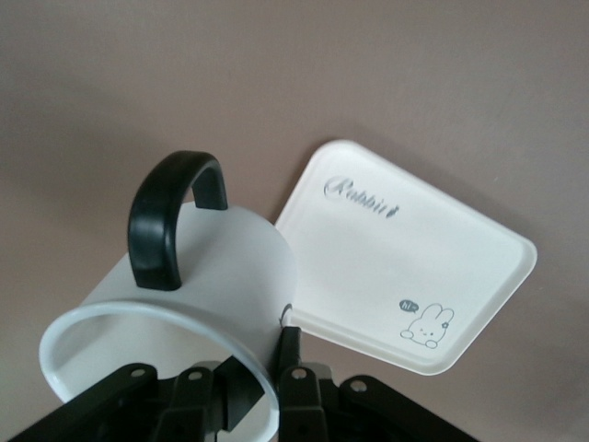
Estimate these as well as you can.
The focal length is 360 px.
[request] Could you work out the distance between the cup located at [229, 267] and the surface at [218, 427], in cm?
[reply] Roughly 6.7 centimeters
[request] What distance is the tray located at [387, 249] from the camera at, in cm?
[reply] Roughly 41.0 centimeters
[request] Camera-to-cup located at [229, 267] range, in cm?
[reply] Roughly 14.5 centimeters
[request] Check which of the surface at [218, 427] and the surface at [355, 175] is farther from the camera.
[reply] The surface at [355, 175]
[request] Compute the depth of the surface at [101, 394] in camera coordinates. Measure in cm.
[reply] Roughly 10.1 centimeters
